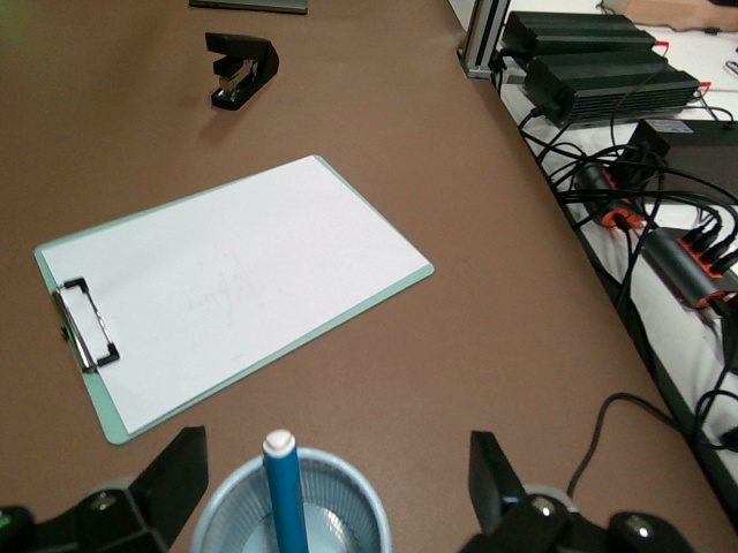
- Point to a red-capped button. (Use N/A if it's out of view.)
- N/A
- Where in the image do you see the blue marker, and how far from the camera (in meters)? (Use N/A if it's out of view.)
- [280, 490], 0.209 m
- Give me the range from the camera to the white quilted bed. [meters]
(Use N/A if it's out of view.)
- N/A
